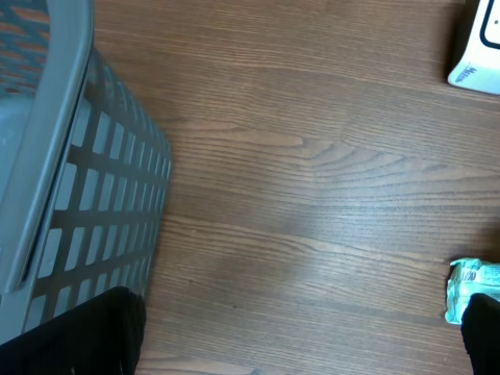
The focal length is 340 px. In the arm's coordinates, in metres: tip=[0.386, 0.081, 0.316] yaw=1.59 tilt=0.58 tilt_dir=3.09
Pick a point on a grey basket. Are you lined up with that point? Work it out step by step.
Grey basket: pixel (47, 154)
Going straight down, the gripper lands at: (287, 247)
Gap right in the picture: about -0.100 m
Gap up in the picture: about 0.051 m
Picture right, in the arm's axes = (cos(yaw), sin(yaw)) = (cos(1.59), sin(1.59)) = (-0.019, 1.000)
Picture up, in the arm's axes = (-sin(yaw), cos(yaw)) = (-1.000, -0.019)
Move = gap right * picture right + gap up * picture up = -0.100 * (-0.019, 1.000) + 0.051 * (-1.000, -0.019) = (-0.049, -0.101) m
Goal = tip + move = (0.386, 0.081) + (-0.049, -0.101) = (0.337, -0.020) m
Length of the move = sqrt((-0.049)^2 + (-0.101)^2) = 0.112 m
Lined up (within 0.02 m)? 0.112 >= 0.02, so no
